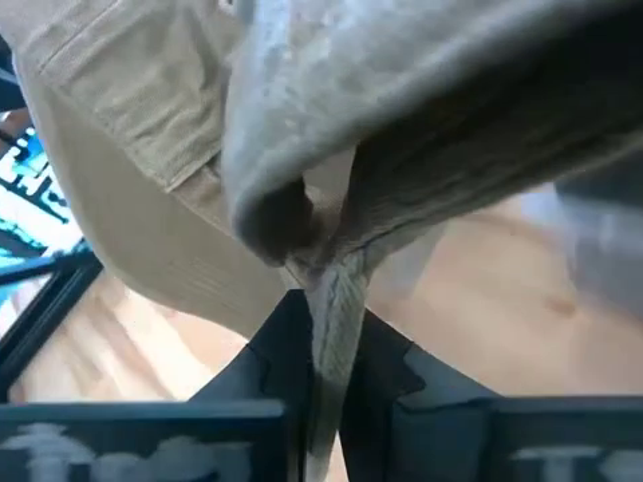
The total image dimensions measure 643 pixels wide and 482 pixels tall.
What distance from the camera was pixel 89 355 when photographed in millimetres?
540

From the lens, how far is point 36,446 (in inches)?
1.27

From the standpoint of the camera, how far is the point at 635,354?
0.29 m

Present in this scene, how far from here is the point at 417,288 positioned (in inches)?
14.86

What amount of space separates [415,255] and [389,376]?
0.34m

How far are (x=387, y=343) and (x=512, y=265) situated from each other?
12.07 inches

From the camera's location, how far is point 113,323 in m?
0.55

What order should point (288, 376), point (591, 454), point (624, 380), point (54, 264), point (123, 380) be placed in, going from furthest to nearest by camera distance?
point (54, 264)
point (123, 380)
point (624, 380)
point (288, 376)
point (591, 454)

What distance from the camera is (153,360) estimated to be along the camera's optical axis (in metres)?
0.48

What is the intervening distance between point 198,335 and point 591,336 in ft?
1.17

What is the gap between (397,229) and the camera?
7.3 cm

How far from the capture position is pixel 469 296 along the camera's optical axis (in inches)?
13.94

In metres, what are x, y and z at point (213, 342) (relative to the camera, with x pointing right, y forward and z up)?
(-0.116, 0.453, -0.108)

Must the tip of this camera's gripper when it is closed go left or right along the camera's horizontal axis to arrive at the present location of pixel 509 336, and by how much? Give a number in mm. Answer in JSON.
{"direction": "right", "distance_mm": 135}

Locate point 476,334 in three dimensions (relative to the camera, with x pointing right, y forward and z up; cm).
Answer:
(11.6, 33.7, -7.0)

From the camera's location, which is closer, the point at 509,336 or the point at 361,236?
the point at 361,236

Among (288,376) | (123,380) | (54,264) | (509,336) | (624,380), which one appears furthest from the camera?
(54,264)

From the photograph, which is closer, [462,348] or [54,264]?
[462,348]

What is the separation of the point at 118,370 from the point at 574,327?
0.47m

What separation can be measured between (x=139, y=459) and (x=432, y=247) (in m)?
0.37

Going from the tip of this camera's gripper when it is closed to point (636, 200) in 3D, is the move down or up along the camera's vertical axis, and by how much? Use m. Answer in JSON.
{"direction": "up", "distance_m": 0.035}

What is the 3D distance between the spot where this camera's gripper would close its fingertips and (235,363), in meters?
0.05

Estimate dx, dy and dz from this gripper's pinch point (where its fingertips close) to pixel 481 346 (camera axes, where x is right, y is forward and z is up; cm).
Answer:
(11.7, 22.1, -5.9)

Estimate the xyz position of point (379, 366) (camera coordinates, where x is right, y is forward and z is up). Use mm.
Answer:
(9, 69, -20)

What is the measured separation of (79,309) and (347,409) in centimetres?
63.2

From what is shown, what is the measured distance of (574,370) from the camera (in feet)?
0.98

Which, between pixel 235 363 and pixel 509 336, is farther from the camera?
pixel 509 336
